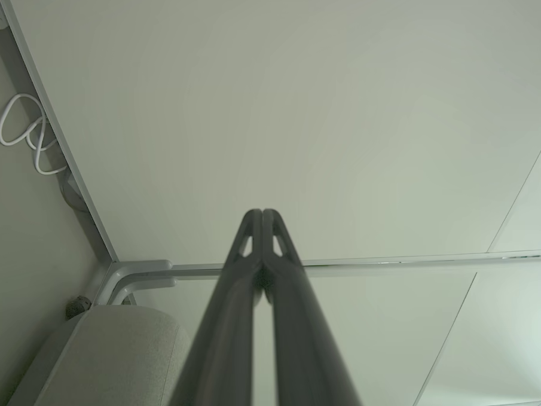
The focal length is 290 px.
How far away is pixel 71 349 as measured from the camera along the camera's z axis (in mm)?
585

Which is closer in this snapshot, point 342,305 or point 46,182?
point 46,182

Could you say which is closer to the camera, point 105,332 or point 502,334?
point 105,332

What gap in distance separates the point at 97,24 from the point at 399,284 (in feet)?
3.511

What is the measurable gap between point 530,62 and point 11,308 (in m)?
1.228

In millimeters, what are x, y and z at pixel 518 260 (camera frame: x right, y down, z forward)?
(795, 184, 915)

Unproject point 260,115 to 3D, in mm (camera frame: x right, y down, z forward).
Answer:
(-23, -200, 657)

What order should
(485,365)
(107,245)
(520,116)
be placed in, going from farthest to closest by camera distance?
(485,365), (107,245), (520,116)

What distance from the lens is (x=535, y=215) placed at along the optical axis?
0.847m

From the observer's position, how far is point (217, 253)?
0.900 meters

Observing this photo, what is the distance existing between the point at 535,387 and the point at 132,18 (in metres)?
2.269

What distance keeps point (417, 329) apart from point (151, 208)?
105.3cm

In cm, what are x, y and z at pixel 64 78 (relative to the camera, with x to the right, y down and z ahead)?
(-43.7, -26.4, 59.6)

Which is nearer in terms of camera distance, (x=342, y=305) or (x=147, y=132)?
(x=147, y=132)

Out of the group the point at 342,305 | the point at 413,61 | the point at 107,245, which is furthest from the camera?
the point at 342,305

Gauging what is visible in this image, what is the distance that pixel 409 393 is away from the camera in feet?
4.647

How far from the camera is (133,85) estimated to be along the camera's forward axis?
0.611 m

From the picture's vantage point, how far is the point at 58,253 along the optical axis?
2.457ft

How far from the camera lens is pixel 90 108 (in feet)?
2.086

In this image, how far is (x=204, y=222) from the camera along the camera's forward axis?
2.726 ft

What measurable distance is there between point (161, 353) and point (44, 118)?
0.616 m

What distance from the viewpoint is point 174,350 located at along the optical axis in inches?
24.87

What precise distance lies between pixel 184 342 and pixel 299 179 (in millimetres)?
485
